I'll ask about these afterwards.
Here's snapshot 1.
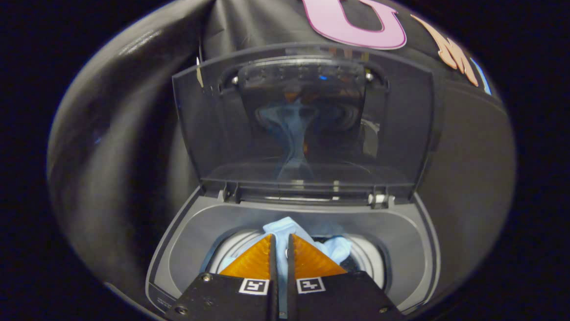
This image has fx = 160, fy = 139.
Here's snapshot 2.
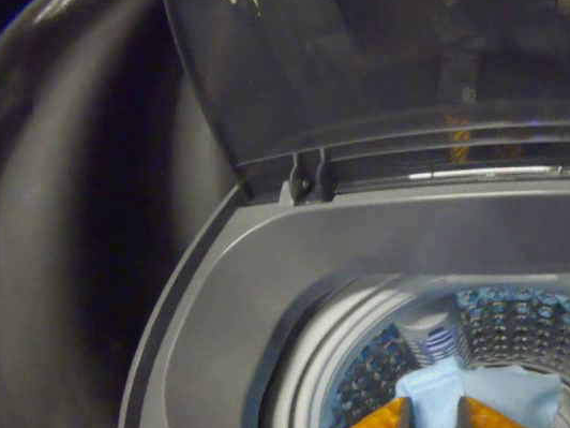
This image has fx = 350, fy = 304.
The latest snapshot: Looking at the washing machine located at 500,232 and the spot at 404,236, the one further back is the spot at 404,236.
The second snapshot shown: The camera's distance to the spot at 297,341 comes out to 22 centimetres.
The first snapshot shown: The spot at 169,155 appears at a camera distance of 28 centimetres.
